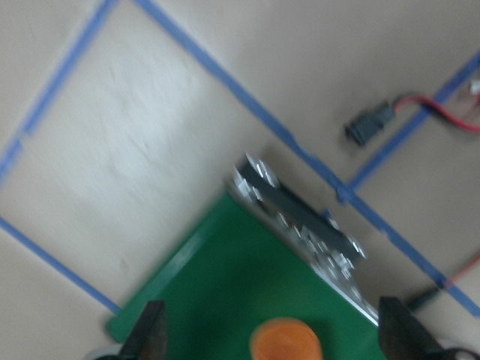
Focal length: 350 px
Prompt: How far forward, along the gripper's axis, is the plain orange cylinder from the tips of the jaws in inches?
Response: 4.3 in

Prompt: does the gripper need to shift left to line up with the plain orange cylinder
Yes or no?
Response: no

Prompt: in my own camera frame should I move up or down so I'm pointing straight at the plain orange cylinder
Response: down

